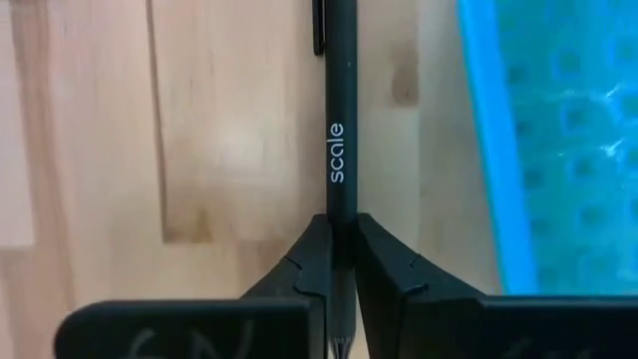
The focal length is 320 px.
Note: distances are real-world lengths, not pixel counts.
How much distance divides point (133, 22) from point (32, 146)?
0.05 meters

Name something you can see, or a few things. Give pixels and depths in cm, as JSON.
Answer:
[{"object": "black pen", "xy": [339, 110], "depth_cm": 8.8}]

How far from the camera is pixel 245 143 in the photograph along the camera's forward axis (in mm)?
92

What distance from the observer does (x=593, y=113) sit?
0.298 feet

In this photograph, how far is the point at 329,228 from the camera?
93 mm

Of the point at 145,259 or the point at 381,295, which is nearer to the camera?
the point at 381,295

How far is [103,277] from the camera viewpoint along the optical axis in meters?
0.10

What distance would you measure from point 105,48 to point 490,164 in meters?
0.12

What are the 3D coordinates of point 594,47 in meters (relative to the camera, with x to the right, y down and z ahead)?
(0.076, -0.037, 0.088)

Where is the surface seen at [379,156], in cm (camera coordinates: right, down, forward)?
(1.8, -0.7, 9.5)

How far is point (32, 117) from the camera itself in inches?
3.65

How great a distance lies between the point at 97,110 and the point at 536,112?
12.7cm

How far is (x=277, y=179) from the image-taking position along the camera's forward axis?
0.09 meters

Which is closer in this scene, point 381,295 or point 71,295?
point 381,295

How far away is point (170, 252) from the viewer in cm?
9.7

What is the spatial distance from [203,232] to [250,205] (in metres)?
0.02

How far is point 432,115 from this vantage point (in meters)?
0.09
